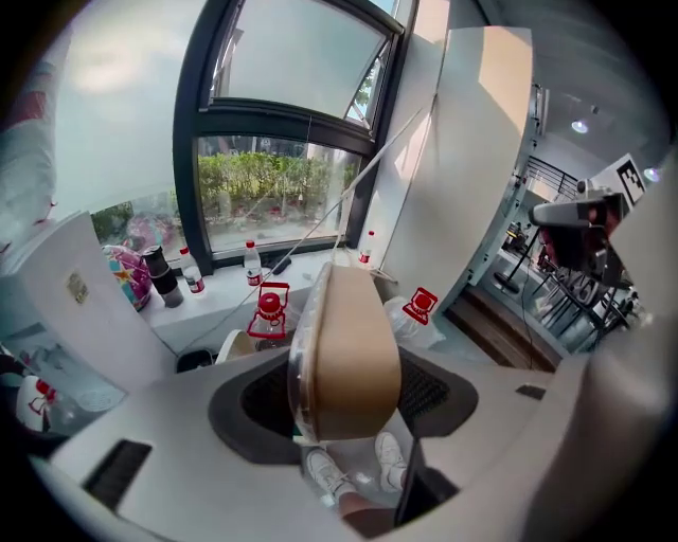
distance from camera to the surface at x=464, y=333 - 114.3 centimeters.
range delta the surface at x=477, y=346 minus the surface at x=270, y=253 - 19.3 centimeters.
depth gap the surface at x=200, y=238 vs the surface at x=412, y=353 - 46.4 centimeters.
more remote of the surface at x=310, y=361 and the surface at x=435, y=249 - The surface at x=435, y=249.
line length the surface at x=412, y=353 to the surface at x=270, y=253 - 88.2 centimeters.
